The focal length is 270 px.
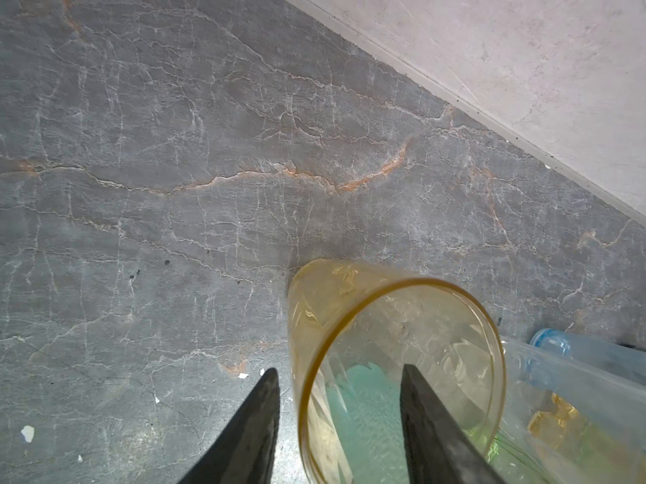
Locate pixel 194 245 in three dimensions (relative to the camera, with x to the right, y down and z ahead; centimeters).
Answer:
(-9.3, 0.2, 20.4)

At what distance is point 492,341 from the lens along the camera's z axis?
0.336ft

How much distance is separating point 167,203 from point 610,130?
39.2 centimetres

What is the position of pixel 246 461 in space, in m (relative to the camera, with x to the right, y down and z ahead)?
(-0.018, 0.049, 0.068)

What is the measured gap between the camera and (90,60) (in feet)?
0.595

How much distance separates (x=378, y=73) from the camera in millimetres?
228

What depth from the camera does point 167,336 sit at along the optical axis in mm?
204

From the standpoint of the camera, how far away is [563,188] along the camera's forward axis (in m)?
0.290

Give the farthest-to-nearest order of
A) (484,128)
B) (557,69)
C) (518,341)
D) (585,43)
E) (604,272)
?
(604,272) > (518,341) > (484,128) > (557,69) > (585,43)

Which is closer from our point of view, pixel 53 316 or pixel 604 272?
pixel 53 316

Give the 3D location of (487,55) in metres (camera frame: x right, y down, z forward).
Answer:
(0.137, -0.146, 0.212)

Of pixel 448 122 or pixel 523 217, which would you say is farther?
pixel 523 217

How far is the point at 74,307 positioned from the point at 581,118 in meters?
0.436

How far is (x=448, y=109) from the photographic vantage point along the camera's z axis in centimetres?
24.7

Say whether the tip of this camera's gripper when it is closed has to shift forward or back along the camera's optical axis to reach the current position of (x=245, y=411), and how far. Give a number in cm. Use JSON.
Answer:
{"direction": "back", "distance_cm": 1.9}

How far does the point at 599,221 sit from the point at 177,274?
45.7cm

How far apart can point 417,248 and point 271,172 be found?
0.144 m

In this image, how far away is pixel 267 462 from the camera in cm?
8.6

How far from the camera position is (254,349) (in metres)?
0.219

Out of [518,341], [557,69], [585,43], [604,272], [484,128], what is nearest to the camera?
[585,43]

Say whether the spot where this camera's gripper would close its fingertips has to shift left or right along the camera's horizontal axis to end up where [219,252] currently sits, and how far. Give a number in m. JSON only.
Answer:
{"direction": "left", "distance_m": 0.083}

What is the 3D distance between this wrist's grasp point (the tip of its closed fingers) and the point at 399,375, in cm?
11.8

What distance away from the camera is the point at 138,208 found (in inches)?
7.63

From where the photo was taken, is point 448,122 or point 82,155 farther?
point 448,122

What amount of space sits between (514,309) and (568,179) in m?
0.156

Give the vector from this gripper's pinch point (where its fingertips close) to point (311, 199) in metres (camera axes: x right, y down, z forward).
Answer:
(-0.015, -0.079, 0.124)
